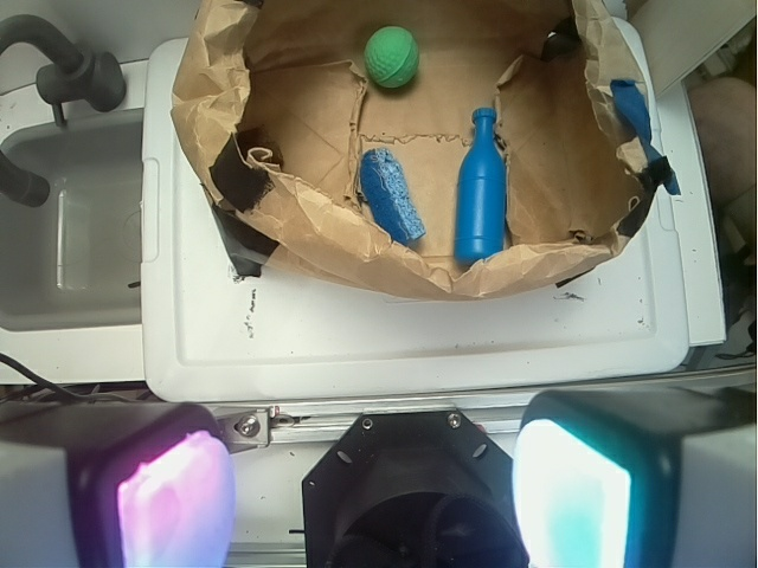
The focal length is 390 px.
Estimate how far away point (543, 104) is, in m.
0.29
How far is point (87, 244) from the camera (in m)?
0.38
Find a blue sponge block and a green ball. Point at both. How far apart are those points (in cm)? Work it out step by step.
Blue sponge block: pixel (383, 178), depth ~ 25.8 cm
Green ball: pixel (391, 56), depth ~ 26.9 cm
Gap across the image ~ 9.1 cm
Depth gap = 26.9 - 25.8 = 1.1 cm
Total distance = sqrt(gap across the image**2 + depth gap**2) = sqrt(9.1**2 + 1.1**2) = 9.2 cm
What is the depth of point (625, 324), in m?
0.27
